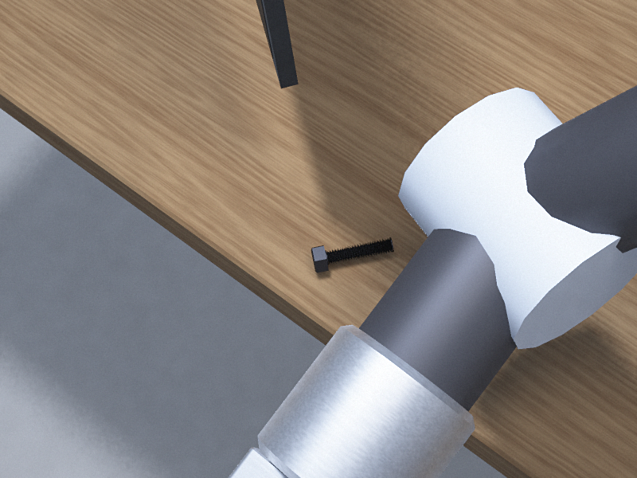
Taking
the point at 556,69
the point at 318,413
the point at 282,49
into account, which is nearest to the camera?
the point at 318,413

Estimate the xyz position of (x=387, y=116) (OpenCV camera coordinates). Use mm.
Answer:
(37, -65, 649)

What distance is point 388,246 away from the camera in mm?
606

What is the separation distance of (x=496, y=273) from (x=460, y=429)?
5.5cm

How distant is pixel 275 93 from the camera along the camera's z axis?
2.169 feet

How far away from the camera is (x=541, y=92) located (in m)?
0.648

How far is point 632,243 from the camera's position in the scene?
411 mm

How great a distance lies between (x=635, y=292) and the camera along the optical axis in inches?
23.33

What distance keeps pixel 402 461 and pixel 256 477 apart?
0.169 feet

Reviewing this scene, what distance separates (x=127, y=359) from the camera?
148.9cm

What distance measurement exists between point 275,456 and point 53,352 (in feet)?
3.707

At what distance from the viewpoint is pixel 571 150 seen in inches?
15.96

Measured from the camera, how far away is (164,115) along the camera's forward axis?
661mm

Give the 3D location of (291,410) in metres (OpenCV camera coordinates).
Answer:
(-0.010, 0.060, 0.425)

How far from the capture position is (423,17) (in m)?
0.676

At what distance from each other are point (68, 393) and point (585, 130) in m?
1.164

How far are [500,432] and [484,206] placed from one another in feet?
0.592

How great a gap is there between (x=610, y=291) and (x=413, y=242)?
0.175 metres

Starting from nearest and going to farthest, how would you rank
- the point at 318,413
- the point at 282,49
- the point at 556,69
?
the point at 318,413, the point at 282,49, the point at 556,69

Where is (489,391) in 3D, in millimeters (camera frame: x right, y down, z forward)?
(81, 72, 576)

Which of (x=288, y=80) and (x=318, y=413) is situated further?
(x=288, y=80)

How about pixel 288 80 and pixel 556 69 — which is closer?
pixel 288 80

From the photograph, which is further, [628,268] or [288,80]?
[288,80]
